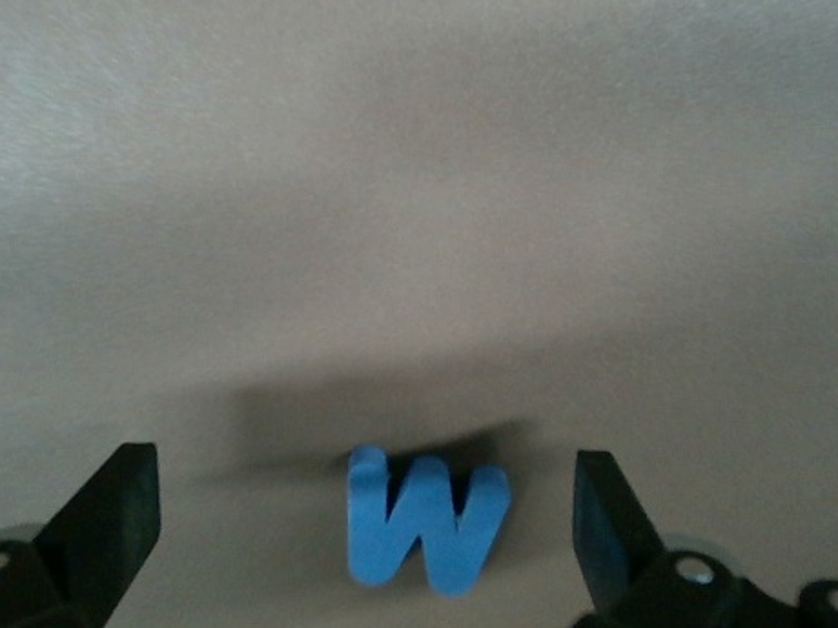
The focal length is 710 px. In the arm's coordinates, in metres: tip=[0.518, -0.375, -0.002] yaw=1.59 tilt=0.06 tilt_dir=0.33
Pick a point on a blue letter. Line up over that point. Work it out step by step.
Blue letter: pixel (456, 541)
Where the gripper would land: (367, 483)
Offset right in the picture ≈ 0.020 m
Offset up in the picture ≈ -0.014 m
Picture right, in the arm's axes = (cos(yaw), sin(yaw)) = (cos(1.59), sin(1.59)) = (-0.019, 1.000)
Picture up, in the arm's axes = (-sin(yaw), cos(yaw)) = (-1.000, -0.019)
Move = offset right * picture right + offset up * picture up = 0.020 * (-0.019, 1.000) + (-0.014) * (-1.000, -0.019) = (0.014, 0.020) m
Goal = tip + move = (0.518, -0.375) + (0.014, 0.020) = (0.532, -0.355) m
Length of the move = sqrt(0.014^2 + 0.020^2) = 0.024 m
Lined up already (within 0.02 m)? 0.024 >= 0.02, so no
